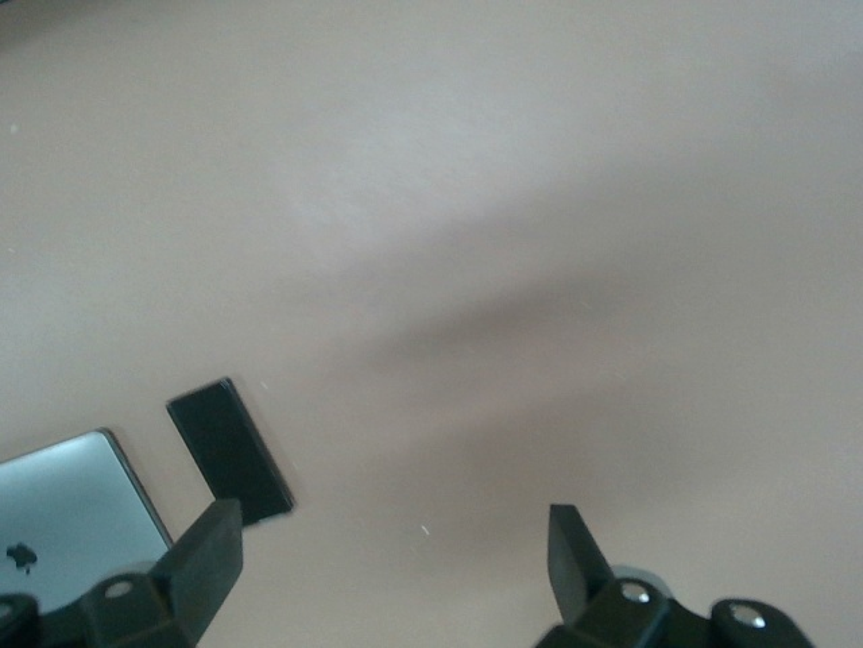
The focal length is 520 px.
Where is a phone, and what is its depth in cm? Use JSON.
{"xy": [211, 417], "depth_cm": 52.6}
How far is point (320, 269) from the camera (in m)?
0.490
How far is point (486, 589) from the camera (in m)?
0.560
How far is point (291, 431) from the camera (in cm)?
52.9
